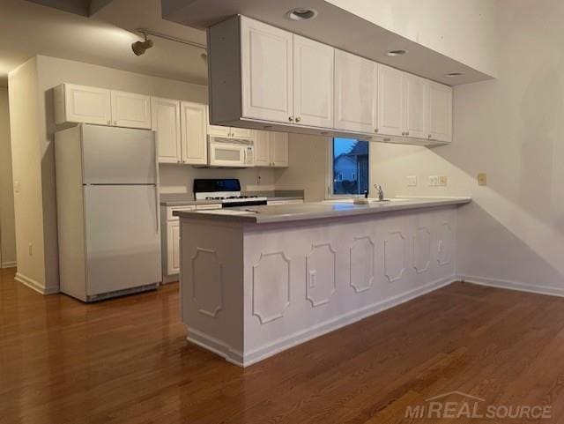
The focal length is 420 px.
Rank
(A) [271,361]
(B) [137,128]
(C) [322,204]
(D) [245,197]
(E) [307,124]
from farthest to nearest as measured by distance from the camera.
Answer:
(D) [245,197], (B) [137,128], (C) [322,204], (E) [307,124], (A) [271,361]

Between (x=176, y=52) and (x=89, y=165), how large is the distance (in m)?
1.40

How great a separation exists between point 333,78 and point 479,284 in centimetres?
273

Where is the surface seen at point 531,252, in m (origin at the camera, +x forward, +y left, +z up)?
(4.10, -2.42, -0.39)

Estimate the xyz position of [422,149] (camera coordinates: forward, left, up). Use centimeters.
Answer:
(472, -157, 70)

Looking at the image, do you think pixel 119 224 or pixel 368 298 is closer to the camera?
pixel 368 298

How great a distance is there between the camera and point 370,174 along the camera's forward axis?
506 cm

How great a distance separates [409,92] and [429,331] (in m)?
2.21

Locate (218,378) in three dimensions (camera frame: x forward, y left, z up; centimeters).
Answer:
(237, 35, -93)

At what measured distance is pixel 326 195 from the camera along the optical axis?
5.84 m

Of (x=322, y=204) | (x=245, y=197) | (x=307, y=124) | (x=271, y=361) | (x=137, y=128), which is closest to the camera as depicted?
(x=271, y=361)

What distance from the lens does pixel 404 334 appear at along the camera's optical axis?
3.01 m

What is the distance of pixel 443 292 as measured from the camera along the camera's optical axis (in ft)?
13.6

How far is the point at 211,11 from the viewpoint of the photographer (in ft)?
8.43

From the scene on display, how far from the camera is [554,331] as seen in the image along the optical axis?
3.02 m

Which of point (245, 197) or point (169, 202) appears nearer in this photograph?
point (169, 202)

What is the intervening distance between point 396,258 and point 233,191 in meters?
2.76

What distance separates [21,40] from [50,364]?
295 centimetres

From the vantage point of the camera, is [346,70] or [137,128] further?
[137,128]

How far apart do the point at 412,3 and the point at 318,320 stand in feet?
7.90

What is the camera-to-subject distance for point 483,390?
2.19m

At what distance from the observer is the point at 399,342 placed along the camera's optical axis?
2861 millimetres

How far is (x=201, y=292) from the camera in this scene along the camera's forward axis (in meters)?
2.83
